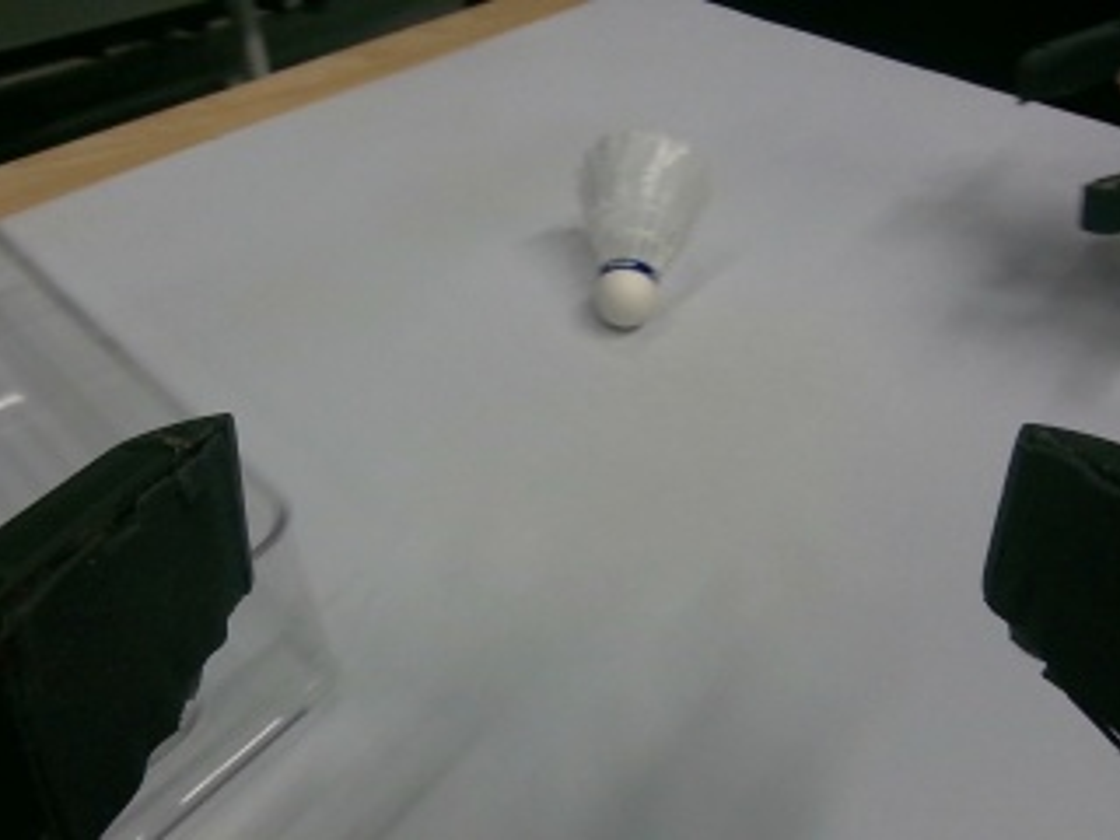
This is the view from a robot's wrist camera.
Q: Tell me if the white plastic shuttlecock located at (645, 180) would slide into a 30 millimetres opening without touching the sides. Yes or no?
A: no
